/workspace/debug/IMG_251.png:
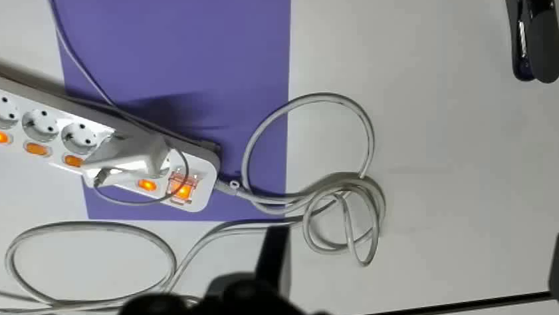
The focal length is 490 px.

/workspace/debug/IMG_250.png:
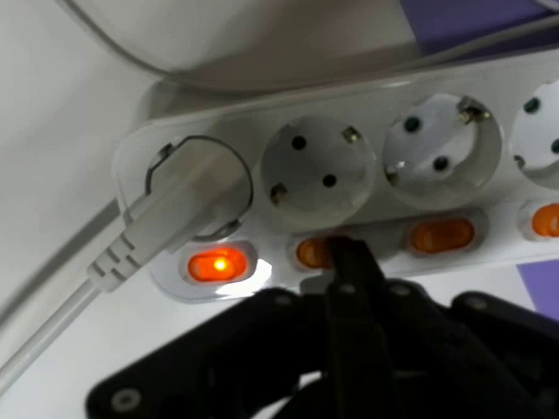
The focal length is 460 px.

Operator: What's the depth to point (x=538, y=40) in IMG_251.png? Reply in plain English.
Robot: Measured from the camera, point (x=538, y=40) in IMG_251.png is 52.9 centimetres away.
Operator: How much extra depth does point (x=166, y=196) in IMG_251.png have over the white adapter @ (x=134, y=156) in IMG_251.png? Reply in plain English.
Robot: The depth gap between the white adapter @ (x=134, y=156) in IMG_251.png and the farther point (x=166, y=196) in IMG_251.png is 9.6 centimetres.
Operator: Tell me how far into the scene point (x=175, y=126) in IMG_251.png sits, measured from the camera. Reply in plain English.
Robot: From the look of it, point (x=175, y=126) in IMG_251.png is 62.5 centimetres from the camera.
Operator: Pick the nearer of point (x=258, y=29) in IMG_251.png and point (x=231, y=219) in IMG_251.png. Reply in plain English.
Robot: The nearer to the camera, of point (x=258, y=29) in IMG_251.png and point (x=231, y=219) in IMG_251.png, is point (x=258, y=29) in IMG_251.png.
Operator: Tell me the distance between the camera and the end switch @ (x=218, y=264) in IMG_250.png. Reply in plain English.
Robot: The camera sees the end switch @ (x=218, y=264) in IMG_250.png at a depth of 17.6 centimetres.
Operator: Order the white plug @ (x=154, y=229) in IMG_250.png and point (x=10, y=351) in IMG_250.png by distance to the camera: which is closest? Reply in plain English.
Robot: The white plug @ (x=154, y=229) in IMG_250.png and point (x=10, y=351) in IMG_250.png differ in depth, and the closer of them is the white plug @ (x=154, y=229) in IMG_250.png.
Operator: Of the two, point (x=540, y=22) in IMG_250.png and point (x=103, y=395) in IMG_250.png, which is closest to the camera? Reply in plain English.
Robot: In the depth comparison of point (x=540, y=22) in IMG_250.png and point (x=103, y=395) in IMG_250.png, the closer one is point (x=103, y=395) in IMG_250.png.
